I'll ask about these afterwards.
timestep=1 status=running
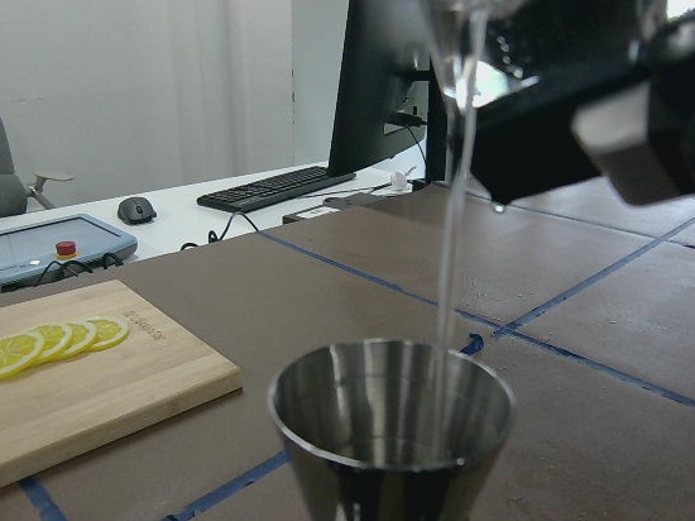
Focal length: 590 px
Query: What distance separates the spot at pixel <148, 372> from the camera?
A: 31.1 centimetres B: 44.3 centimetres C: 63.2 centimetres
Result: B
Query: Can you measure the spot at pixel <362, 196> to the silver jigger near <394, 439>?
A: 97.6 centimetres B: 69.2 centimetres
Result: A
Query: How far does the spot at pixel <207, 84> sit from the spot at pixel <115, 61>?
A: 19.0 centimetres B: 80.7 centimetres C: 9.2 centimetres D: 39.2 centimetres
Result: D
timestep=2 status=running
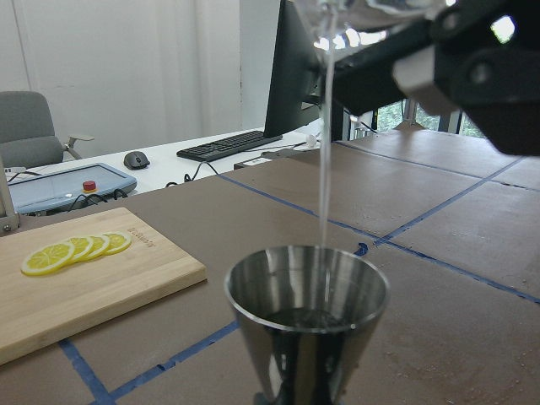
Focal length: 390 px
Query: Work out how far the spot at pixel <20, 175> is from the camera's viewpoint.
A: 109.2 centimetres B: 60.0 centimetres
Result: A
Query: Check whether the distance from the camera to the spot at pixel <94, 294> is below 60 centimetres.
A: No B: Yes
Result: B
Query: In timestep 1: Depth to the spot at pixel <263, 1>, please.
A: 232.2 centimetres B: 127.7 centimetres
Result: A
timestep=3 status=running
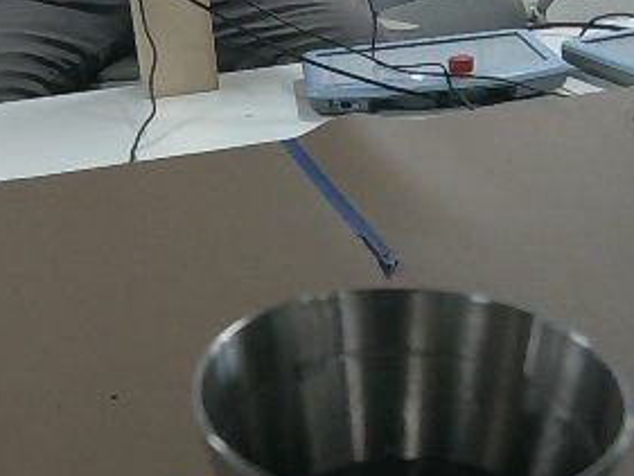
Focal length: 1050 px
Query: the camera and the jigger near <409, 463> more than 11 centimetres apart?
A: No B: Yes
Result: B
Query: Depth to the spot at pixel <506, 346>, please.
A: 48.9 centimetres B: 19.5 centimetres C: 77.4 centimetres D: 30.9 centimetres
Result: B
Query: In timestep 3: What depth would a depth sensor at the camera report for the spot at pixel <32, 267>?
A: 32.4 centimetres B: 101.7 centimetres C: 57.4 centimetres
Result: C
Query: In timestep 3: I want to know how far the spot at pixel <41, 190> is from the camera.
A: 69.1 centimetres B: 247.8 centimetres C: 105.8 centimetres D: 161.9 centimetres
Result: A
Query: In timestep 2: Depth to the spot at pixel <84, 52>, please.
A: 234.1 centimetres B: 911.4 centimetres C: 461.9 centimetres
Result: A
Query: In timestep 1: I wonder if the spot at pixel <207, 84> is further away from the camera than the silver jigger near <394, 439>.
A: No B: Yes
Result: B
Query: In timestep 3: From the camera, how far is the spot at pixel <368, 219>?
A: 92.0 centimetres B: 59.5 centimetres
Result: B
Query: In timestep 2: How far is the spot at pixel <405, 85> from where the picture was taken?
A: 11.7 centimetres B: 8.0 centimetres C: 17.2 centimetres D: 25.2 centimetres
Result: A
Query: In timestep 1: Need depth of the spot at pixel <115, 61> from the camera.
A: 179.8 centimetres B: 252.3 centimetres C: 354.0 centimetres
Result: B
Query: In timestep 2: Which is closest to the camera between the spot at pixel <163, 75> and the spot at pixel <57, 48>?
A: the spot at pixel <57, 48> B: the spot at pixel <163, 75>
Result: A
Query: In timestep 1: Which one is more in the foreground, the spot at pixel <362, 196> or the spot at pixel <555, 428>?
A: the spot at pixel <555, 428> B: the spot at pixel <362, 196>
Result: A
